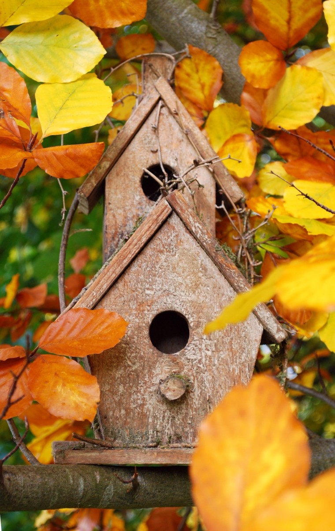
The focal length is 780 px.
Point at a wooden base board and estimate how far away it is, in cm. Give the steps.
Location: (117, 455)
Endpoints: (52, 452), (190, 457)
Size in the image = sqrt((190 - 52)^2 + (457 - 452)^2) = 138 px
True size: about 10.9 cm
Distance = focal length * true size / size in the image = 780 * 10.9 / 138 = 61.6 cm
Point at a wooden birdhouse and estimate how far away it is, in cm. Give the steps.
Location: (163, 292)
Endpoints: (160, 462), (165, 82)
Size in the image = sqrt((165 - 160)^2 + (462 - 82)^2) = 380 px
True size: about 32.5 cm
Distance = focal length * true size / size in the image = 780 * 32.5 / 380 = 66.7 cm
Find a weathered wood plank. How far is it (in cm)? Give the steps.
Location: (223, 263)
Endpoints: (170, 194), (283, 339)
Size in the image = sqrt((283 - 170)^2 + (339 - 194)^2) = 184 px
True size: about 15.7 cm
Distance = focal length * true size / size in the image = 780 * 15.7 / 184 = 66.6 cm
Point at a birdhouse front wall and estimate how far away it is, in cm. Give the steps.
Location: (191, 364)
Endpoints: (150, 445), (180, 220)
Size in the image = sqrt((180 - 150)^2 + (445 - 220)^2) = 227 px
True size: about 19.3 cm
Distance = focal length * true size / size in the image = 780 * 19.3 / 227 = 66.3 cm
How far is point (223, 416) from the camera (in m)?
0.370
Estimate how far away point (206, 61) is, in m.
0.775
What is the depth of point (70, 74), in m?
0.639
